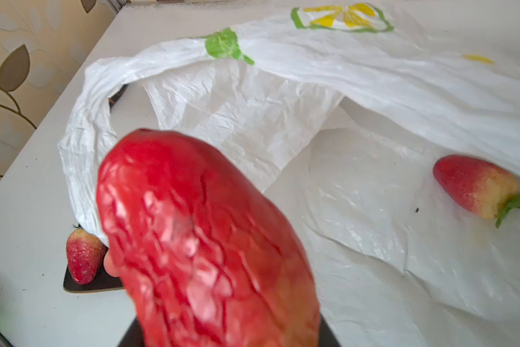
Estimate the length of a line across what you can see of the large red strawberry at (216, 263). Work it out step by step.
Real size: about 4.2 cm
Edges: (130, 296), (295, 233)
Apparent size = sqrt((295 - 130)^2 + (296 - 233)^2) = 177 px
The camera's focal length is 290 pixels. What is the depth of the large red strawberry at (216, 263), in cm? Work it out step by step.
Distance from the camera = focal length * real size / apparent size = 290 * 4.2 / 177 = 6.9 cm
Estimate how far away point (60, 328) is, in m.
0.423
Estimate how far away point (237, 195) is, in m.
0.073
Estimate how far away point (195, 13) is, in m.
0.702
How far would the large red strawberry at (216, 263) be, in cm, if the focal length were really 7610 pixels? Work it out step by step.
Distance from the camera = focal length * real size / apparent size = 7610 * 4.2 / 177 = 180.6 cm
